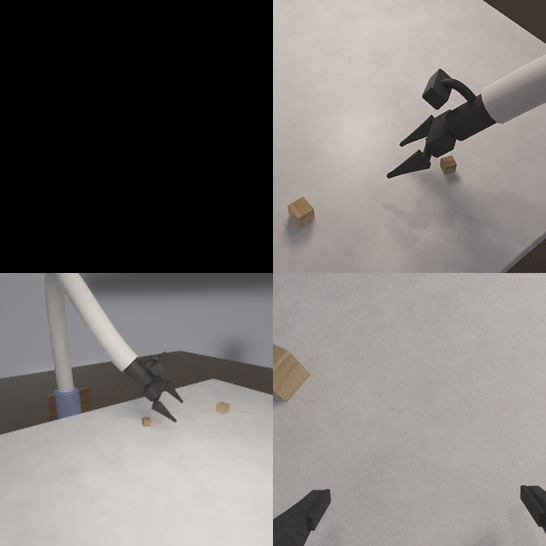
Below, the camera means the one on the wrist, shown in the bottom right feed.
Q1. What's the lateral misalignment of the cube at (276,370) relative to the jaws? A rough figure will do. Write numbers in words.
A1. Left: ten centimetres.

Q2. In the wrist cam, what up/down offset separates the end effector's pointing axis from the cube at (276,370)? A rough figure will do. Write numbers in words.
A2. Up: four centimetres.

